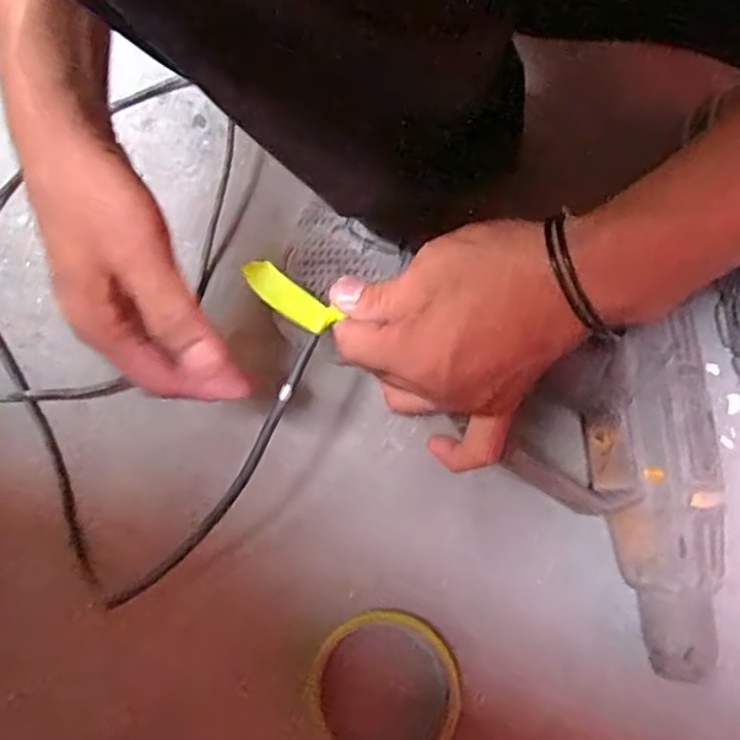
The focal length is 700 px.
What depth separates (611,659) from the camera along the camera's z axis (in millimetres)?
459

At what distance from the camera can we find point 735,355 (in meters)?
0.513

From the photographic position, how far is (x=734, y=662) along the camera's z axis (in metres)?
0.457

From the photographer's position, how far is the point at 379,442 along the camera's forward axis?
49.0 centimetres

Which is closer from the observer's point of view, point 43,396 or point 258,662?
point 258,662

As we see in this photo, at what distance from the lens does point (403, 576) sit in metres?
0.468

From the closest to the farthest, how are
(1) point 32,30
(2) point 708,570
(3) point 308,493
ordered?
(1) point 32,30, (2) point 708,570, (3) point 308,493

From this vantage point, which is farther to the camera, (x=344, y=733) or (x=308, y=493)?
(x=308, y=493)

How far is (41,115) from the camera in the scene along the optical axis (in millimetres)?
307

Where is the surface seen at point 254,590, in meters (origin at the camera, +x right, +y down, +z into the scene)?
(-0.077, 0.140, 0.464)

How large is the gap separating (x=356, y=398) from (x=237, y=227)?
0.577 feet

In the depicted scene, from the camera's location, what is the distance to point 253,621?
1.504 ft

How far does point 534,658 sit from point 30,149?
16.27 inches

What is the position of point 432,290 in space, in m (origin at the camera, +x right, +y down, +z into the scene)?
(0.028, -0.040, 0.331)

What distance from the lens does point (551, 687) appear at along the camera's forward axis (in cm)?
45.5

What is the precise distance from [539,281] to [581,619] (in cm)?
26.2

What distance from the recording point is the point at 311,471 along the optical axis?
48.9 centimetres

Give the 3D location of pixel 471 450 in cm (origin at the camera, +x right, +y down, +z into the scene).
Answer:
(5.2, 4.1, 38.2)

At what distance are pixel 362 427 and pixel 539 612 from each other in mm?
162

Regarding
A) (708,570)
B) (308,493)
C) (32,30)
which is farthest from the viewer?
(308,493)

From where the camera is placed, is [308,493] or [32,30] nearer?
[32,30]

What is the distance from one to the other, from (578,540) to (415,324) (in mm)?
231

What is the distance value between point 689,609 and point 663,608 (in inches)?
0.54
